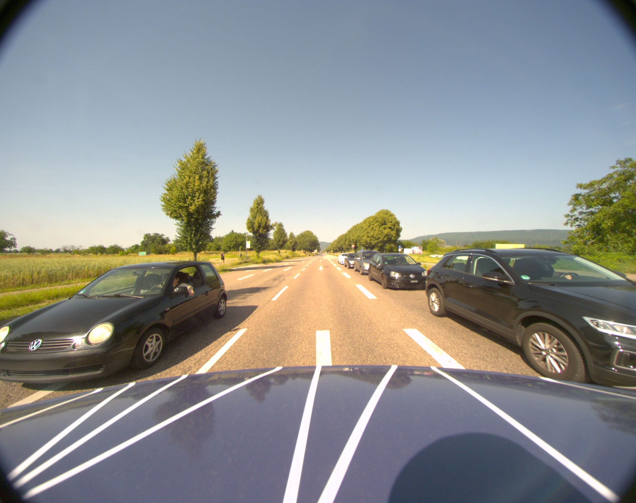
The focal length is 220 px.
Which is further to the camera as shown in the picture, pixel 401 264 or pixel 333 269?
pixel 333 269

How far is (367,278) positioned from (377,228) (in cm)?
6518

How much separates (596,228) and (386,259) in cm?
2660

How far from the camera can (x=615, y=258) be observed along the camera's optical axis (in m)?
19.3

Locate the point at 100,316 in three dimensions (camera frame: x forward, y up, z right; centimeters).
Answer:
(303, -85, -297)

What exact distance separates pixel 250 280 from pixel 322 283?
4922mm

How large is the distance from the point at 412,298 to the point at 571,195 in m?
31.9

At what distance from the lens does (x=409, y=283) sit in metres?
8.36

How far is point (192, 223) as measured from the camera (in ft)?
58.2

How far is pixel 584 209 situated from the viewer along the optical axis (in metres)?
24.0

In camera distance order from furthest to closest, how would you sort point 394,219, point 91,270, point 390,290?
point 394,219 → point 91,270 → point 390,290

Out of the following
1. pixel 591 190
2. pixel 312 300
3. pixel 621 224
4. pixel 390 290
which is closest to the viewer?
pixel 312 300

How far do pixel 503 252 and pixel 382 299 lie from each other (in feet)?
107

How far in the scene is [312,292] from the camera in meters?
9.32

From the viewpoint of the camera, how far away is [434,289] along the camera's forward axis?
5.14m

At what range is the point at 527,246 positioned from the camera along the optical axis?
29.4m

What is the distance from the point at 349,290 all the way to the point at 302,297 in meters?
2.30

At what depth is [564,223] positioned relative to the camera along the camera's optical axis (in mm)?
25285

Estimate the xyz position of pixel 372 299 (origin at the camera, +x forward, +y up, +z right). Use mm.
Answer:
(7675, -1569, 1845)

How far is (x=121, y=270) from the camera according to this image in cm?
1783

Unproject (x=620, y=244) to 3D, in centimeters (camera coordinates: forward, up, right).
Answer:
(2259, 91, 3044)

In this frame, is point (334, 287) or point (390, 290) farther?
point (334, 287)

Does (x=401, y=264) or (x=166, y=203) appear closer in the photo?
(x=401, y=264)
